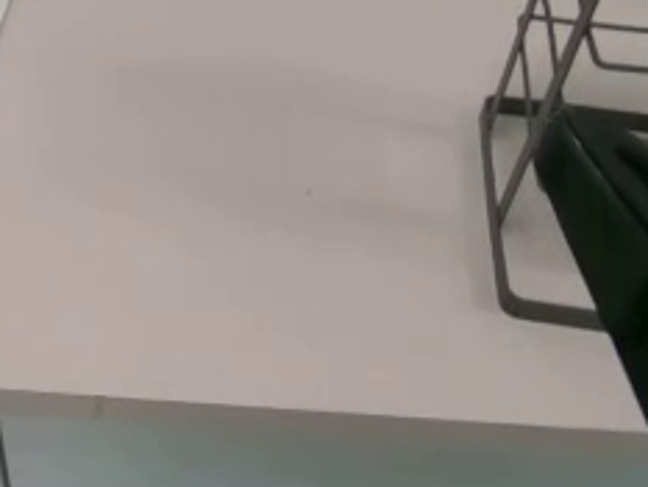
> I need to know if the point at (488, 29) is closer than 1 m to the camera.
Yes
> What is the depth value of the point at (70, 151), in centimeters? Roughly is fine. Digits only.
43
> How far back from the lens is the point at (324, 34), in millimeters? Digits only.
545
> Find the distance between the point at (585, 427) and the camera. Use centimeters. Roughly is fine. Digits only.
36
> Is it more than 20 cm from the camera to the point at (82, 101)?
Yes
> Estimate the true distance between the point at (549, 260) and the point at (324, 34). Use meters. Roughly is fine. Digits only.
0.20
